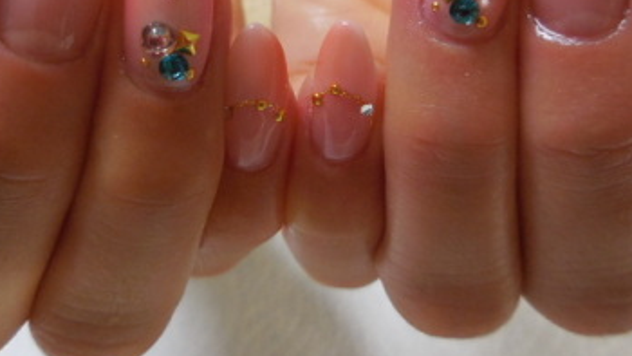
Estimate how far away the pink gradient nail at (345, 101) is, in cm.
9.1
